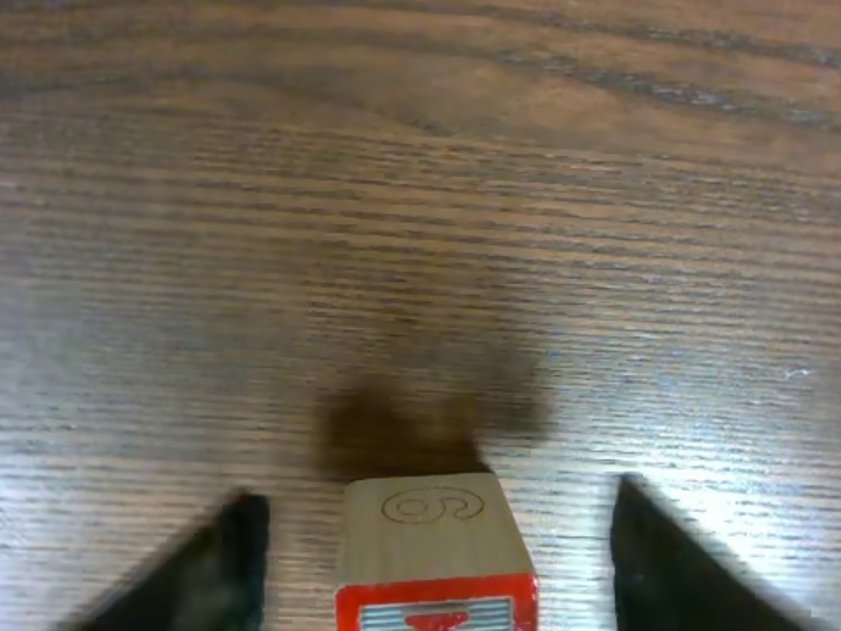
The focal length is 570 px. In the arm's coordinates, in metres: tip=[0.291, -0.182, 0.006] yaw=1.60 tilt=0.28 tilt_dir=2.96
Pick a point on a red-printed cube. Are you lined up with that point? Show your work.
Red-printed cube: at (435, 544)
Spot straight below the gripper: (413, 517)
Error right in the picture ≈ 0.003 m
Error up in the picture ≈ -0.002 m
Picture right, in the arm's axes = (cos(yaw), sin(yaw)) = (cos(1.60), sin(1.60)) = (-0.029, 1.000)
Picture up, in the arm's axes = (-sin(yaw), cos(yaw)) = (-1.000, -0.029)
Move = error right · picture right + error up · picture up = 0.003 · (-0.029, 1.000) + (-0.002) · (-1.000, -0.029) = (0.002, 0.003) m
New position = tip + move = (0.291, -0.182) + (0.002, 0.003) = (0.293, -0.179) m
Distance to move = √(0.002² + 0.003²) = 0.004 m
Lined up (within 0.02 m)? 0.004 < 0.02, so yes
